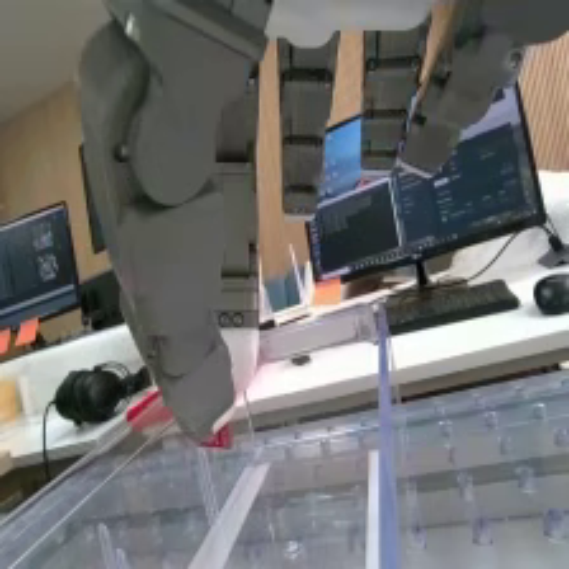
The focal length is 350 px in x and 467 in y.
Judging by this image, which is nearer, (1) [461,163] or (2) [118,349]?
(1) [461,163]

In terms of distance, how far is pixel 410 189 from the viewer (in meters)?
0.861

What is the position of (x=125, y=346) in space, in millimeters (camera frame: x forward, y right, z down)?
(943, -442, 130)

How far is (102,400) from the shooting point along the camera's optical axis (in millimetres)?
747

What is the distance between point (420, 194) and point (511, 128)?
0.710 ft

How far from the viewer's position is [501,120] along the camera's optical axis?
0.781 metres

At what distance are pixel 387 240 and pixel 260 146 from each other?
6.612 ft

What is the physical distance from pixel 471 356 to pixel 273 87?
250.0 cm

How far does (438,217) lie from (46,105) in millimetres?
3973

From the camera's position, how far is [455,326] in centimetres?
61.6

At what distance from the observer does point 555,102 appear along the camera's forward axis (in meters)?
2.037

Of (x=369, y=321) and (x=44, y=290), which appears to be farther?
(x=44, y=290)

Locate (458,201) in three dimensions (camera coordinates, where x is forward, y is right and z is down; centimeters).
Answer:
(81.5, 40.1, -14.4)

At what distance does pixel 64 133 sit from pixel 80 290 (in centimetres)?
289.0

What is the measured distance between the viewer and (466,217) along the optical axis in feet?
2.651

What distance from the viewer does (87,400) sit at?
729 millimetres

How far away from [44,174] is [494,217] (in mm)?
4072

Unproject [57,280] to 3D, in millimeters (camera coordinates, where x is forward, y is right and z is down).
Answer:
(1379, -923, -8)

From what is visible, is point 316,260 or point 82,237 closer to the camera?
point 316,260

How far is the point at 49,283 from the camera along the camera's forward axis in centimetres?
138.1

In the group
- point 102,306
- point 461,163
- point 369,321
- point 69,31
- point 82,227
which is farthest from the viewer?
point 82,227

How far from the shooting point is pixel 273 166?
269.5 cm

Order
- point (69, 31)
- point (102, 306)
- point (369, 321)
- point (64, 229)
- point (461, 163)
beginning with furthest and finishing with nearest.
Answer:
1. point (69, 31)
2. point (64, 229)
3. point (102, 306)
4. point (461, 163)
5. point (369, 321)
